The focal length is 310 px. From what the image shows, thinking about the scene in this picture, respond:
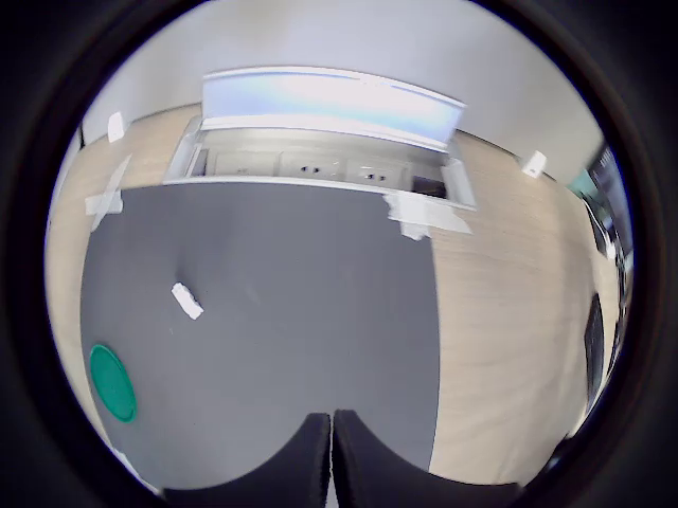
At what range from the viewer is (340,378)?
0.219 metres

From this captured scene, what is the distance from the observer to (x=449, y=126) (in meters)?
0.320

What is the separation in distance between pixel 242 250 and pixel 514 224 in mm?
325

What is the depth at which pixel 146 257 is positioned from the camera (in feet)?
0.705

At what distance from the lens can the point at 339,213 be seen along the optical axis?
0.272 m

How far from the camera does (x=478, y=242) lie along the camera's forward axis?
0.976 ft

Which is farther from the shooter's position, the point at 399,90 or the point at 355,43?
the point at 399,90

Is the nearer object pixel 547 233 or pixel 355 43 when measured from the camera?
pixel 355 43

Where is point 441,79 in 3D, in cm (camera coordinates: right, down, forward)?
(11.9, -22.0, 26.4)

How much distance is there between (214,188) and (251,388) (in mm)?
184

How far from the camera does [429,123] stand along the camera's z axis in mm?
320

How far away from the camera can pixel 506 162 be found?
1.249 feet

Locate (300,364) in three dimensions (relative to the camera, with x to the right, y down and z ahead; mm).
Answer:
(-32, 78, 217)

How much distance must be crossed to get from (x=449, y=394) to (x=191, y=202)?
300 millimetres

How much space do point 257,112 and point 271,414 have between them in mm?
317

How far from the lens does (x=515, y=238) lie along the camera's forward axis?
1.043 feet

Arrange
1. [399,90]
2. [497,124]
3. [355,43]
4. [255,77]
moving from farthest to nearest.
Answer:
[497,124]
[399,90]
[255,77]
[355,43]

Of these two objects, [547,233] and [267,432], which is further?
[547,233]

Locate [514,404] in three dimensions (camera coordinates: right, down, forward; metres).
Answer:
(0.201, 0.166, 0.237)

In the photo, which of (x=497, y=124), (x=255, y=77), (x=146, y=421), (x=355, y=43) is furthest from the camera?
(x=497, y=124)

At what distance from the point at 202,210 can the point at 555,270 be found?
1.520ft

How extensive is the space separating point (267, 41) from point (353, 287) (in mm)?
279

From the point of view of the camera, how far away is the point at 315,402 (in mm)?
207
